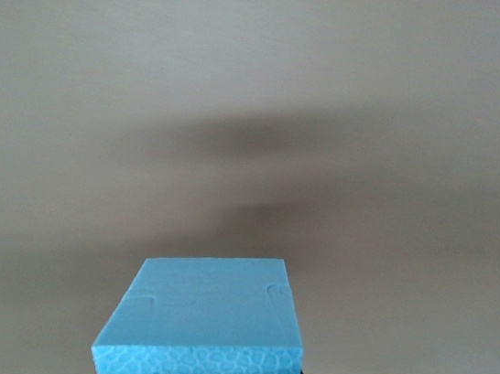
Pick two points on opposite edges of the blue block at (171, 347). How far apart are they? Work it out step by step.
Real span ≈ 6.0 cm
Opposite edges: (92, 348), (301, 347)
Span in pixels = √((301 - 92)² + (348 - 347)²) = 209 px
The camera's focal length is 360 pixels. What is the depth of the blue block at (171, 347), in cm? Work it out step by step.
Depth = focal length × real span / span in pixels = 360 × 6.0 / 209 = 10.3 cm
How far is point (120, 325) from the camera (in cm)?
11.0
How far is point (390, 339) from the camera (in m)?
0.35
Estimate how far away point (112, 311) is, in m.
0.33
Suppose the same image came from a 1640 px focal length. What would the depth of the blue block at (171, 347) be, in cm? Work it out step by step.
Depth = focal length × real span / span in pixels = 1640 × 6.0 / 209 = 47.1 cm
